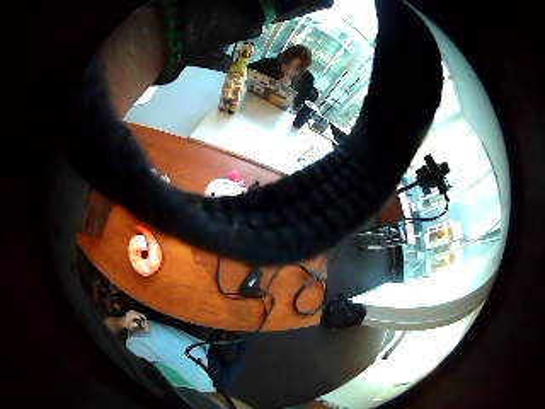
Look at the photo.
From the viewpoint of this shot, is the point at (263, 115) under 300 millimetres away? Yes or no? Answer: No
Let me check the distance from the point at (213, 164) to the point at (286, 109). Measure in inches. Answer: Straight line: 22.9 inches.
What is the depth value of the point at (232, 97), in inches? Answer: The depth is 18.2 inches.
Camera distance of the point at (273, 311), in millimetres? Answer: Around 334 millimetres.
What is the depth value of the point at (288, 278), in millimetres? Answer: The camera is 396 millimetres from the point at (288, 278).
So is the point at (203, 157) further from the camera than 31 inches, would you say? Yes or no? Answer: No
